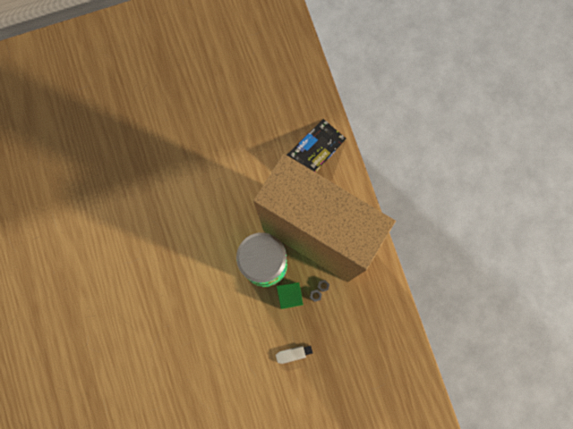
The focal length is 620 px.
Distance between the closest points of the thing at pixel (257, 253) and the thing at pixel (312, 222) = 0.4 inches
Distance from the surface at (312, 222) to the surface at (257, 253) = 5.5 inches
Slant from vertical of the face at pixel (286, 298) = 90°
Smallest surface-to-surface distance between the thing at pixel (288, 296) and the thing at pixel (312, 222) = 1.6 inches
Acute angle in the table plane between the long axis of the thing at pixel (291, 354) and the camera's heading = 79°
